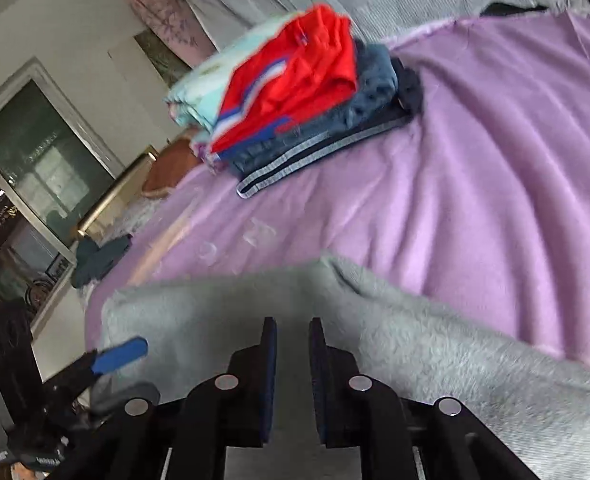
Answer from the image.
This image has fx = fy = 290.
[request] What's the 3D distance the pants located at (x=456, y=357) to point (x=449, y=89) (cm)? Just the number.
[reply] 32.4
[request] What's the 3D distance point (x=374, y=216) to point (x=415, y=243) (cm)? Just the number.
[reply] 4.1
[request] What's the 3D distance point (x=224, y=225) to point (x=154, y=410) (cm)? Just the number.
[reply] 30.9
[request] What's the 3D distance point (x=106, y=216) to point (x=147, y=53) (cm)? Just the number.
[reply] 98.7
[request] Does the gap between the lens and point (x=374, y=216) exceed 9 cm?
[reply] Yep.
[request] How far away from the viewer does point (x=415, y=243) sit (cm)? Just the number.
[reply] 18.0
